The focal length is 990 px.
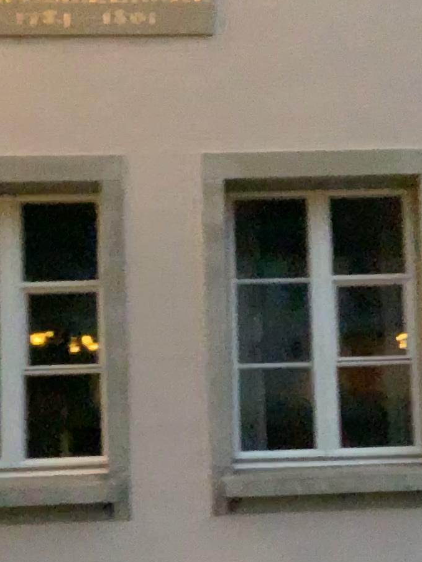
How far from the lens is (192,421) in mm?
4304

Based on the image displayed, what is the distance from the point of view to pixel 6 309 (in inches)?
181

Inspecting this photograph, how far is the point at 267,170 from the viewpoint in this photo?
179 inches

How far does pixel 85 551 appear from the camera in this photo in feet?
13.9

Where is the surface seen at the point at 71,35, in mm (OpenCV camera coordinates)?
(-629, -1113, 4618)

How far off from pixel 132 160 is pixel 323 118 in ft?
2.92

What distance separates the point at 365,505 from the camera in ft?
14.0

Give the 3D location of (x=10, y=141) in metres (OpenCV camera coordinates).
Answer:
(-0.89, -0.62, 4.54)

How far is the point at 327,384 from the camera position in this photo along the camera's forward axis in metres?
4.56

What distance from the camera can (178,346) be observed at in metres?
4.36

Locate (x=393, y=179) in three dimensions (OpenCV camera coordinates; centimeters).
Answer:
(85, -47, 465)

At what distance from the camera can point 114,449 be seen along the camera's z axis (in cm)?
436

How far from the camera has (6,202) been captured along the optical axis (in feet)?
15.5
